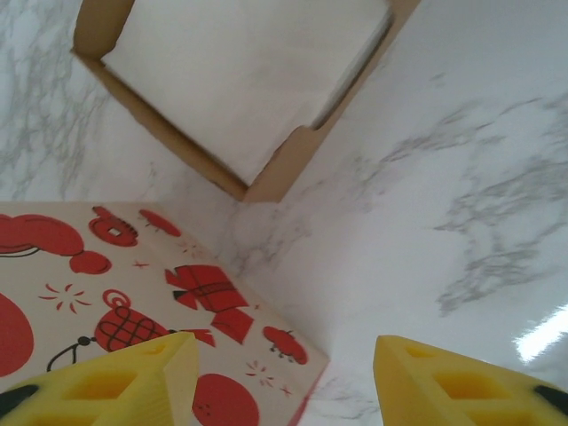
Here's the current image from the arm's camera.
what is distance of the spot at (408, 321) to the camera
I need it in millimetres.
238 millimetres

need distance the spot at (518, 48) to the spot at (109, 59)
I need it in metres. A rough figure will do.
0.30 metres

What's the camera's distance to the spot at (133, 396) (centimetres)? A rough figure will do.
6 centimetres

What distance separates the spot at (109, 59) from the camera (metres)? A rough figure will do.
0.30 metres

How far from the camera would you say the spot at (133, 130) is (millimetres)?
331 millimetres

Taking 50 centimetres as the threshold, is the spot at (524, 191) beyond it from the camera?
no

